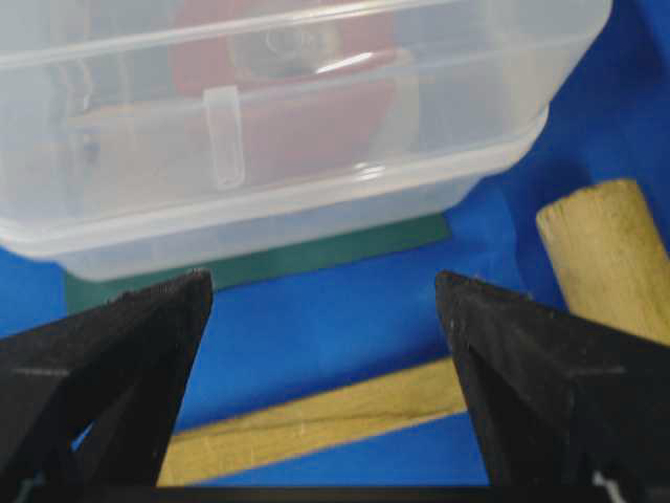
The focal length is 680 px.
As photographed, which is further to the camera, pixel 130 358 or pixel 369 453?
pixel 369 453

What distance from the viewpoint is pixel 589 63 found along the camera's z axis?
33.7 cm

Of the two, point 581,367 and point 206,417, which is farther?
point 206,417

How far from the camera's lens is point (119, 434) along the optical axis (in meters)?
0.122

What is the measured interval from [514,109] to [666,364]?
0.154 meters

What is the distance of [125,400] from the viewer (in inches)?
4.98

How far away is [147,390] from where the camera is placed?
0.129 meters

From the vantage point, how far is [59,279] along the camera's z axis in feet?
0.963

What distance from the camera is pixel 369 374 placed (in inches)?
11.40

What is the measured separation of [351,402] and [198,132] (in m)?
0.127

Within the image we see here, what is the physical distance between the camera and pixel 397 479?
27.6 centimetres

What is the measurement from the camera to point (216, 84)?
0.181 m

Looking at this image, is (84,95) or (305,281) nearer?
(84,95)

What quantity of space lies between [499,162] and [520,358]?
0.513ft

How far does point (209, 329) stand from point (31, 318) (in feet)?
0.246

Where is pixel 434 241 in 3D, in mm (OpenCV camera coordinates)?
(47, -9, 309)

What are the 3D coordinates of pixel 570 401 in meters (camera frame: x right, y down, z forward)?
(0.033, 0.020, 0.095)
